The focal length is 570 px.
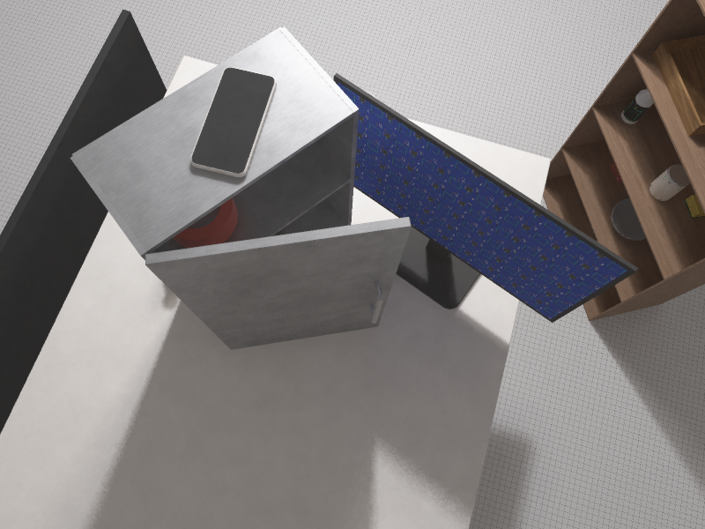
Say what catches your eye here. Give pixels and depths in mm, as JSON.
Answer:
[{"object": "monitor", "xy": [472, 220], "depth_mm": 1065}, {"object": "phone", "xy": [233, 122], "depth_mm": 750}]

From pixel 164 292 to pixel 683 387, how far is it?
1935 millimetres

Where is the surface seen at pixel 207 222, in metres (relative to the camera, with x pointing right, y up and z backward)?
(-0.234, 0.067, -0.925)

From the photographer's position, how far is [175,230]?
0.71m

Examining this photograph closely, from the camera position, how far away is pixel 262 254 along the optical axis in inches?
28.58

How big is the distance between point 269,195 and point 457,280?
21.82 inches

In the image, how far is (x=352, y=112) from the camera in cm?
76.9

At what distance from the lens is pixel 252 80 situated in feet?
2.53

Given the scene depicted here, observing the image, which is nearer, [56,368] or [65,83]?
[56,368]

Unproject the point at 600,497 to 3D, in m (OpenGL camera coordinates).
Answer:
(0.883, -0.830, -2.043)

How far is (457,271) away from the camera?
1.33m

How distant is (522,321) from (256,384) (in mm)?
1321

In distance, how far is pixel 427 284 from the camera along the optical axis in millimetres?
1314

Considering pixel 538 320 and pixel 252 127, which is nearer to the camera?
pixel 252 127

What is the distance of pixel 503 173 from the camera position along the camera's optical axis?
1.42m

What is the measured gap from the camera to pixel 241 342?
120.8 cm

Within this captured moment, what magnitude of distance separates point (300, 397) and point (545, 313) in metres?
0.55

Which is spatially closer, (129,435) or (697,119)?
(129,435)
